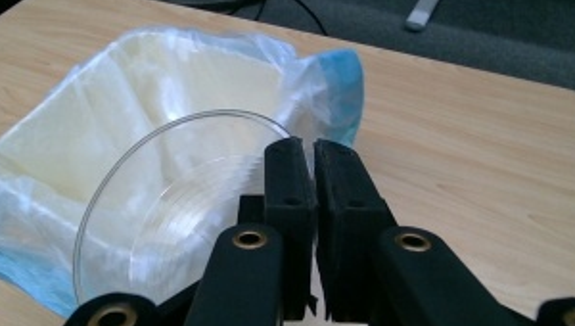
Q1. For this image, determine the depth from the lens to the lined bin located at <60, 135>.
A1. Close to 0.278 metres.

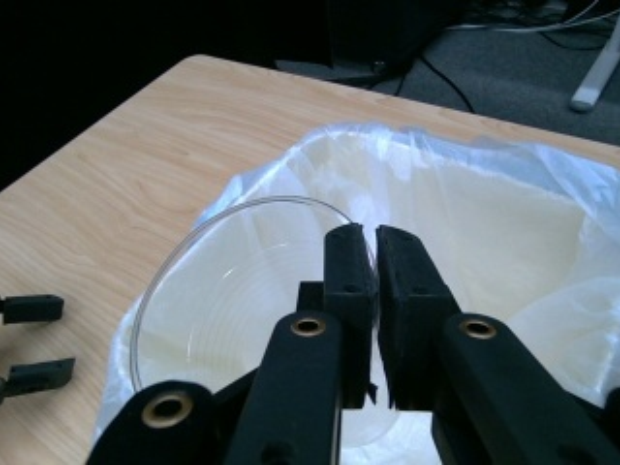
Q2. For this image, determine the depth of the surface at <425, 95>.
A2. Close to 1.514 metres.

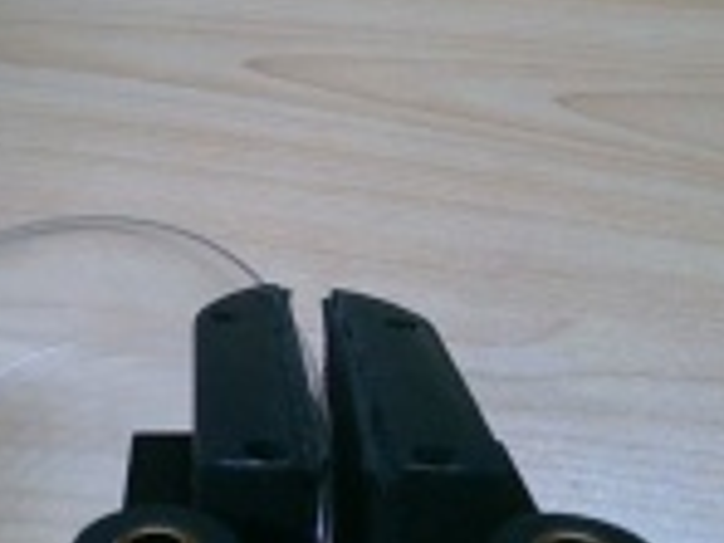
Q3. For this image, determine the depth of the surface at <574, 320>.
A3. Close to 0.232 metres.

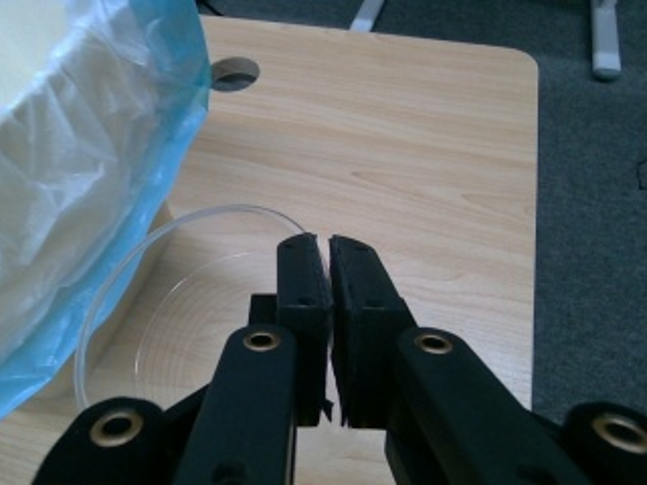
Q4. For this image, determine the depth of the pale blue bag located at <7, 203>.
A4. Close to 0.140 metres.

